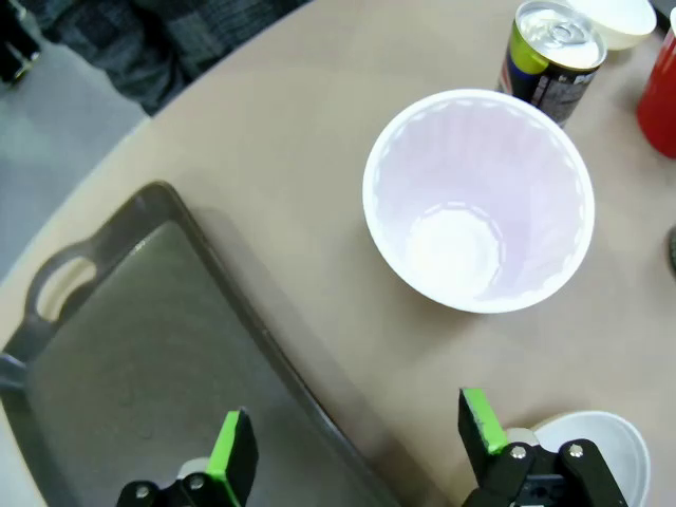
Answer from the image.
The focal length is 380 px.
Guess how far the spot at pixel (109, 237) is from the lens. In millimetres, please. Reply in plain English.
In this image, the depth of the spot at pixel (109, 237) is roughly 251 millimetres.
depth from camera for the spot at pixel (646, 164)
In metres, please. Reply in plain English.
From the viewpoint of this photo, the spot at pixel (646, 164) is 0.253 metres away.
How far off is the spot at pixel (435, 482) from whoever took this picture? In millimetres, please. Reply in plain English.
From the viewpoint of this photo, the spot at pixel (435, 482) is 217 millimetres away.
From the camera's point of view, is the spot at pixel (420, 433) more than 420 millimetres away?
No.
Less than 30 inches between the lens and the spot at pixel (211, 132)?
Yes.
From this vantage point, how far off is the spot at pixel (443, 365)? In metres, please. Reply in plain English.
The spot at pixel (443, 365) appears at a camera distance of 0.233 metres.
